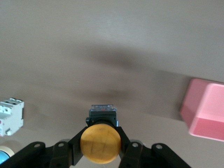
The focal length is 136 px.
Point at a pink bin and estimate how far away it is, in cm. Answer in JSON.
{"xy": [206, 111], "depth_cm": 32.1}
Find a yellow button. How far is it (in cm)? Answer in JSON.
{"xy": [101, 143], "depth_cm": 12.2}
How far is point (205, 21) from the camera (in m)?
0.27
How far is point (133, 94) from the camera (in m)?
0.32
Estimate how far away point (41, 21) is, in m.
0.29
